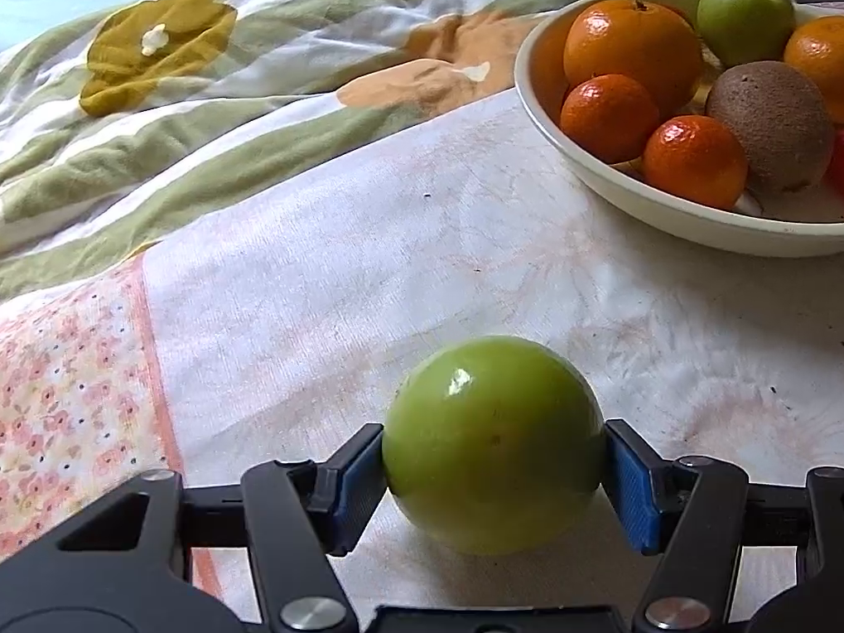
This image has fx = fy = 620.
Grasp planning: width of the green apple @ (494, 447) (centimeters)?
4.7 centimeters
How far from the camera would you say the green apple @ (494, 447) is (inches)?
4.6 inches
